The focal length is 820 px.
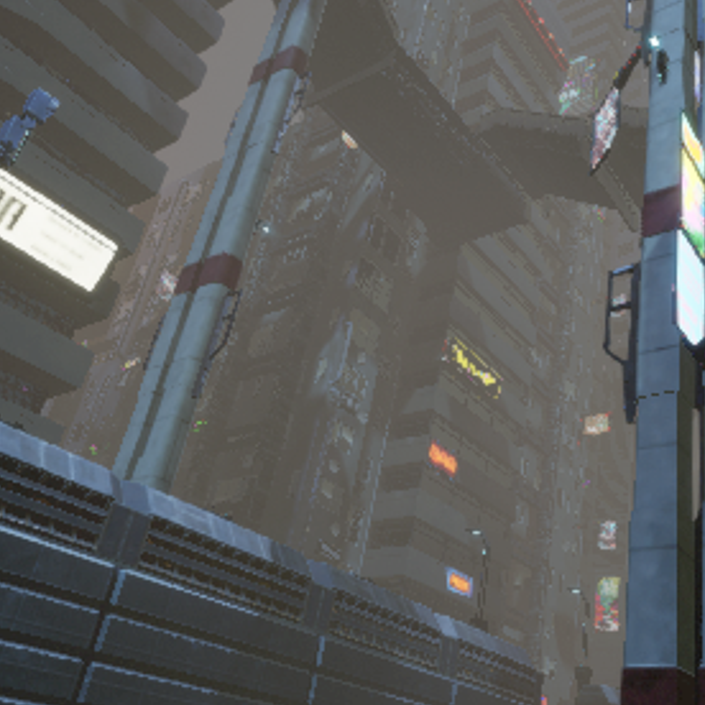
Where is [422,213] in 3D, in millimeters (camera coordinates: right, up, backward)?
(4324, 7748, -46932)

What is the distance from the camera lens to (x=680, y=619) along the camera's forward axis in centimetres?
1100

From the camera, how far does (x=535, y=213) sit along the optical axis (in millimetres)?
56493

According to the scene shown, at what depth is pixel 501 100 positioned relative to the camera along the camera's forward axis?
5601 centimetres

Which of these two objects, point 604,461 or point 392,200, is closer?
point 392,200

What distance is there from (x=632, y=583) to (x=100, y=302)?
25.5m

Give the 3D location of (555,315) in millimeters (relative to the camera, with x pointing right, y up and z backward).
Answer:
(16201, 2831, -62670)

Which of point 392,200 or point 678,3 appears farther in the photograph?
point 392,200

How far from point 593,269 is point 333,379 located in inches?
1481

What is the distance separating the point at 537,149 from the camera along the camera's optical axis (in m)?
38.9

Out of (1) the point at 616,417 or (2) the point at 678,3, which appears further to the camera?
(1) the point at 616,417

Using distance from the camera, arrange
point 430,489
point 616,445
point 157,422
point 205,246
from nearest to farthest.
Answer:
point 157,422, point 205,246, point 430,489, point 616,445

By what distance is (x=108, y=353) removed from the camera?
5956 centimetres

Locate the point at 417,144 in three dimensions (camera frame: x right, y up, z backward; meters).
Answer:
(3.66, 10.46, -42.46)

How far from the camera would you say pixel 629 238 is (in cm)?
7640

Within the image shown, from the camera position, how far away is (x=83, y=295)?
3186cm

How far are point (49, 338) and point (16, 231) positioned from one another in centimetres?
371

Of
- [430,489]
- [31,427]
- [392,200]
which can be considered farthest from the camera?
[392,200]

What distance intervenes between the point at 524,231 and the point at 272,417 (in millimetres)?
25383

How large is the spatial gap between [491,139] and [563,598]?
105 ft

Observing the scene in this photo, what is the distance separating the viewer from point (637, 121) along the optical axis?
34658mm

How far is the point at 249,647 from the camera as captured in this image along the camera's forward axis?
19810 millimetres

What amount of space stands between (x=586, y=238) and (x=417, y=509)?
1510 inches
